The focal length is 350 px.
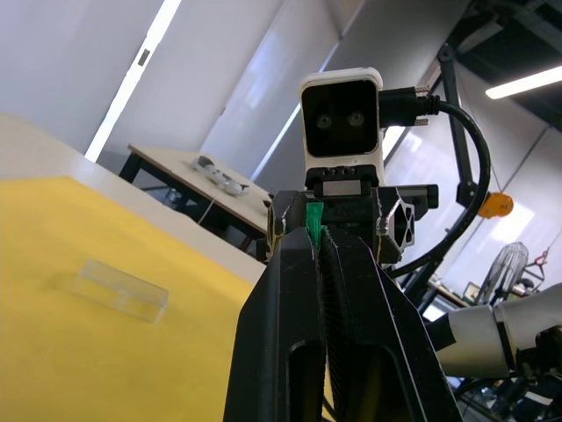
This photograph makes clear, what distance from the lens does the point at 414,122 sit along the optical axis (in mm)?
204

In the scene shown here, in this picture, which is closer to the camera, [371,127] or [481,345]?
[371,127]

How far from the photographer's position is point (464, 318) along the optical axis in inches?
14.60

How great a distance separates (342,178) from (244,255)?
59.0 centimetres

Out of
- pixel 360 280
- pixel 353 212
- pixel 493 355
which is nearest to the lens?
pixel 360 280

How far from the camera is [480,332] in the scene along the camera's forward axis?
1.161ft

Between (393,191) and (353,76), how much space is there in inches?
2.58

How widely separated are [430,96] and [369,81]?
4.0 cm

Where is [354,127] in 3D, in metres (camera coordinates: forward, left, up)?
(0.201, -0.042, 0.047)

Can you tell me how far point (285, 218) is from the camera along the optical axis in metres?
0.161

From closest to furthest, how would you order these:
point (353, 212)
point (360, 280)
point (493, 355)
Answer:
point (360, 280), point (353, 212), point (493, 355)

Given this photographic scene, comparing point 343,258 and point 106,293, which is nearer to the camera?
point 343,258

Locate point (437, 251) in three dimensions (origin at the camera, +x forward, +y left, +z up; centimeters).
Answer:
(21.5, -9.7, -2.6)

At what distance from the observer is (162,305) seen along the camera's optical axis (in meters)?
0.392

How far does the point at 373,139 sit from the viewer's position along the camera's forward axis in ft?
0.662

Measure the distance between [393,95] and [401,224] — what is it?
0.247 ft

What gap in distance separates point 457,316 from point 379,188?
10.54 inches

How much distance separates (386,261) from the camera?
169 mm

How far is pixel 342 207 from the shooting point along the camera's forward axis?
0.190m

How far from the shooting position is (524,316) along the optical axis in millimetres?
339

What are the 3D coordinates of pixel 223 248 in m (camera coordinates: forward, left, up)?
(0.748, 0.125, -0.083)

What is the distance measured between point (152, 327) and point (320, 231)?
12.69 inches

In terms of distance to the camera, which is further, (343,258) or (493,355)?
(493,355)
